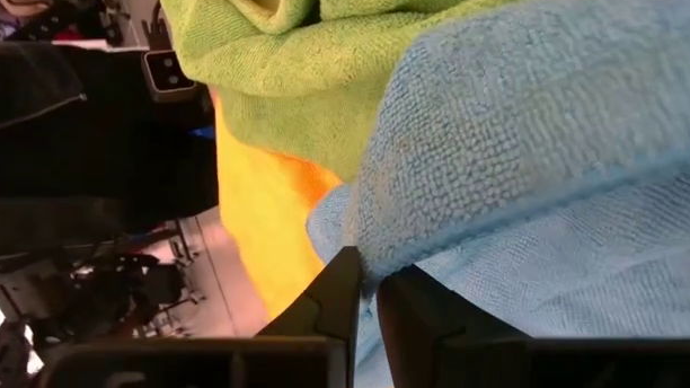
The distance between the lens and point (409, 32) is 5 in.
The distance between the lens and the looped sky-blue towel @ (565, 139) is 3 in.
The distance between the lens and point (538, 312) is 6 in.
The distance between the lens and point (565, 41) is 3 in.
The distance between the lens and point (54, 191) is 27 in.
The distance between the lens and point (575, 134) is 3 in.
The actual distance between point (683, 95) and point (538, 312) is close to 5 in.
